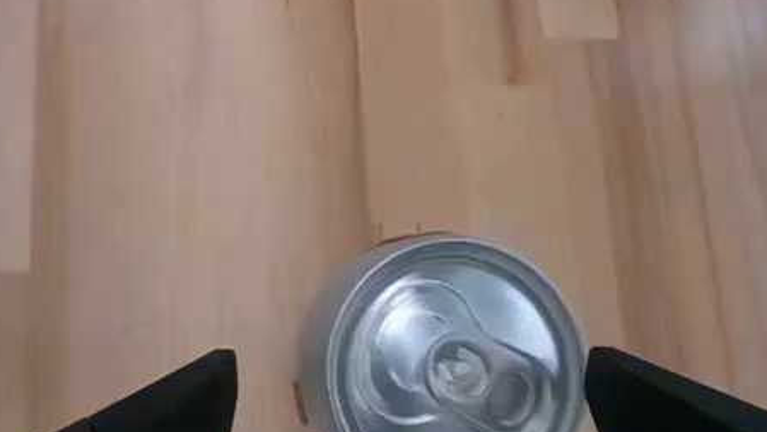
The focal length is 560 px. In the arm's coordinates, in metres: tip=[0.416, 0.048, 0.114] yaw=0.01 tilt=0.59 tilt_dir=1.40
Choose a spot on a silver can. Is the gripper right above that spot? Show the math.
Silver can: pixel (441, 381)
Spot straight below the gripper: (420, 367)
Error right in the image ≈ 0.003 m
Error up in the image ≈ -0.003 m
Image right, in the arm's axes = (cos(yaw), sin(yaw)) = (cos(0.01), sin(0.01)) = (1.000, 0.010)
Image up, in the arm's axes = (-sin(yaw), cos(yaw)) = (-0.010, 1.000)
Move = error right × image right + error up × image up = 0.003 × (1.000, 0.010) + (-0.003) × (-0.010, 1.000) = (0.003, -0.003) m
Target = tip + move = (0.416, 0.048) + (0.003, -0.003) = (0.419, 0.045) m
Length of the move = √(0.003² + (-0.003)²) = 0.004 m
Lined up (within 0.02 m)? 0.004 < 0.02, so yes
